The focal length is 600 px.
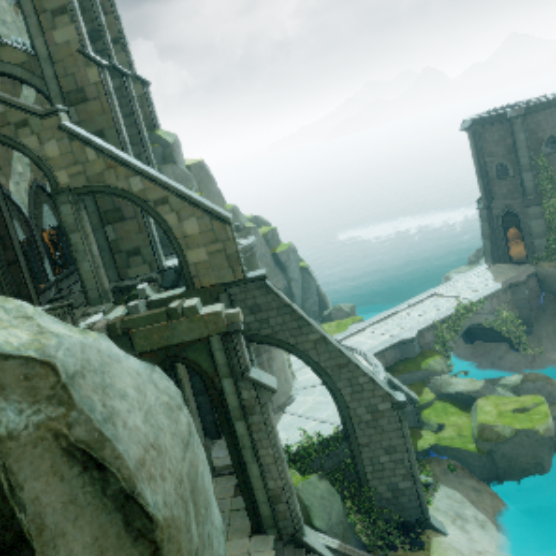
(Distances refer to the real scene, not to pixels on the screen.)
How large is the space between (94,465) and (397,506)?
2346cm

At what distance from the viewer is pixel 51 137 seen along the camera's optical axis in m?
21.0

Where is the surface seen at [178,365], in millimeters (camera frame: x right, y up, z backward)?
(-4487, -3813, -25917)

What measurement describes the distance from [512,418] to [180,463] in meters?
27.4

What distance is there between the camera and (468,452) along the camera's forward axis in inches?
1110

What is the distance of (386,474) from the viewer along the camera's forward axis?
948 inches

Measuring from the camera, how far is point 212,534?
4021mm

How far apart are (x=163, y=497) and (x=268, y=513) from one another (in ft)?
59.2

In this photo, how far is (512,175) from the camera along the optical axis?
40.7 metres

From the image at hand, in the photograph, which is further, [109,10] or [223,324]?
[109,10]

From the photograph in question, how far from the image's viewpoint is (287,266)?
39.6 metres

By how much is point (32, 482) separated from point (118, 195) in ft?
65.5

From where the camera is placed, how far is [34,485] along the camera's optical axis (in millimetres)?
2666

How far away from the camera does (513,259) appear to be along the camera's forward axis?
4362 centimetres

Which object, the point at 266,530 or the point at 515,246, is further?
the point at 515,246

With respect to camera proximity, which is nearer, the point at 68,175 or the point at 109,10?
the point at 68,175

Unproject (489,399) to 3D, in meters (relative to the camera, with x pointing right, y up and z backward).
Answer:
(9.43, -5.56, -29.84)

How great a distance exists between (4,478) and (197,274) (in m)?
19.7

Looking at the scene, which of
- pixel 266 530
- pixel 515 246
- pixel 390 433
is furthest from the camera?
pixel 515 246

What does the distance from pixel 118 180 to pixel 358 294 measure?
59.0 meters

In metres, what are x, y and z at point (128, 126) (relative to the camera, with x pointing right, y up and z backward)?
(-7.65, 7.66, -29.08)

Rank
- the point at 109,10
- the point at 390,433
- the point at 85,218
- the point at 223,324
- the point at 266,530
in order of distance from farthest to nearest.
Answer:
the point at 109,10 > the point at 390,433 > the point at 85,218 > the point at 266,530 > the point at 223,324

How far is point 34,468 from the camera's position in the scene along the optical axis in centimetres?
269
